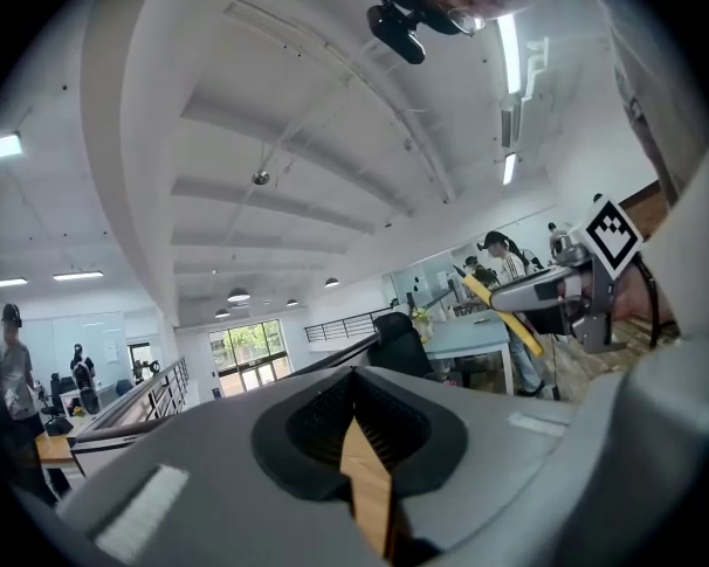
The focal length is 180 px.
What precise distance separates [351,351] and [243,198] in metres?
3.34

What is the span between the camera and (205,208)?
2670 mm

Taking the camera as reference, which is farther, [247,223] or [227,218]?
[247,223]

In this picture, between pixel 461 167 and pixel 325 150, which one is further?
pixel 461 167

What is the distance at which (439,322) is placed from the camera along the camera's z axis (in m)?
2.15

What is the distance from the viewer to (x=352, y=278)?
21.619 ft

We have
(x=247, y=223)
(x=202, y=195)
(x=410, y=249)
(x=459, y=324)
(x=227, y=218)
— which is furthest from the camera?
(x=410, y=249)

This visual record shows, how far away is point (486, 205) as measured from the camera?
411.9 cm

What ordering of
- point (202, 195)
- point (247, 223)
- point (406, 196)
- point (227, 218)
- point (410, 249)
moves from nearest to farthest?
1. point (202, 195)
2. point (227, 218)
3. point (247, 223)
4. point (406, 196)
5. point (410, 249)

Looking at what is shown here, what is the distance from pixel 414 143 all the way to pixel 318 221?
2869mm

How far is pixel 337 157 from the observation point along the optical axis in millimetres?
2640

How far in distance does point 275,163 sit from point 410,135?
2.11 m

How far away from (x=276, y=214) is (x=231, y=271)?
8.852ft

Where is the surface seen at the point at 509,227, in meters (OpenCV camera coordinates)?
(4.335, -1.598, 3.885)

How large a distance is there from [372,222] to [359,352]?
5.30 m

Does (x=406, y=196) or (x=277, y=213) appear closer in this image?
(x=277, y=213)

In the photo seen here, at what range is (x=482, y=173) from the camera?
358.0 cm

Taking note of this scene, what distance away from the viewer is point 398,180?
368.1 cm

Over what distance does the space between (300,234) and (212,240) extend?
2344mm

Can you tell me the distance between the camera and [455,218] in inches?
185.70

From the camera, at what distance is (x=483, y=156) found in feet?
9.50

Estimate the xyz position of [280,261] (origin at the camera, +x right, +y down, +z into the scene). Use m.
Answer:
(-2.598, -0.782, 5.917)

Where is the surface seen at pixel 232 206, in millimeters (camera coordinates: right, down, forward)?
(-2410, -1529, 2945)
